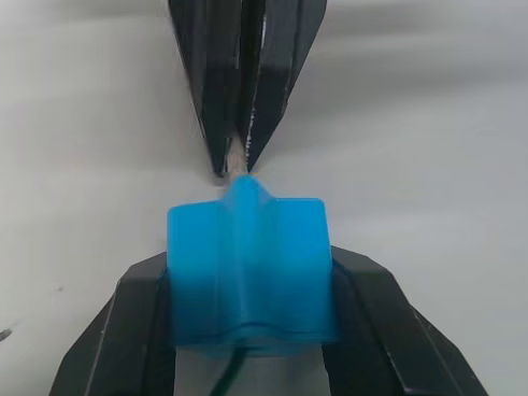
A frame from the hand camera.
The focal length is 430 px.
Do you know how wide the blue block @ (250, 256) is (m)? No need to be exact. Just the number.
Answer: 0.03
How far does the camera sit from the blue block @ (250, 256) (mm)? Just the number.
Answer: 77
